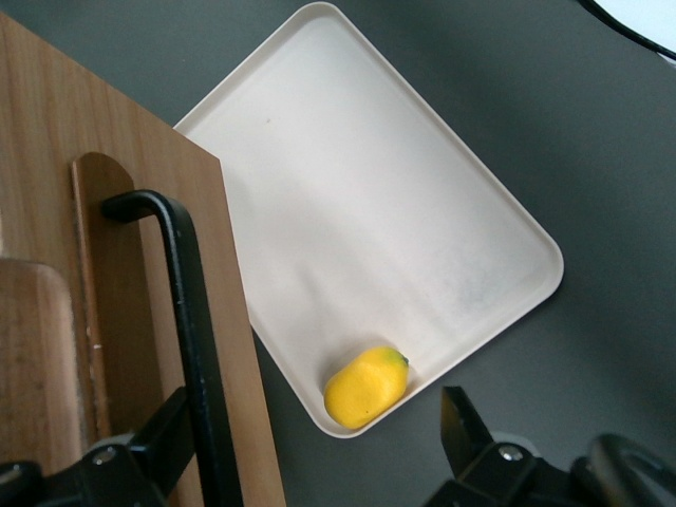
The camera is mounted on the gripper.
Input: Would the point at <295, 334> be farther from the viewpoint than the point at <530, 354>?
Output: yes
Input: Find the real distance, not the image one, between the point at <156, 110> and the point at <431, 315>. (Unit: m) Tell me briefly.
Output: approx 0.391m
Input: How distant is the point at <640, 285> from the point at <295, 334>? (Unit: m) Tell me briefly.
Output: Approximately 0.305m.
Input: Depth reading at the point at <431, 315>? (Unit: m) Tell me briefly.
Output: Close to 0.371m.
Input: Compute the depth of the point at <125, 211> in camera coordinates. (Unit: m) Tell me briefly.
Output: 0.155m or so.
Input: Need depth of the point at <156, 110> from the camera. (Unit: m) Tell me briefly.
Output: Looks like 0.478m.
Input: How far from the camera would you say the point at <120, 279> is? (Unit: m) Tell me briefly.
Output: About 0.154m.
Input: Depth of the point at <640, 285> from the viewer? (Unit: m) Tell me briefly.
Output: 0.330m.
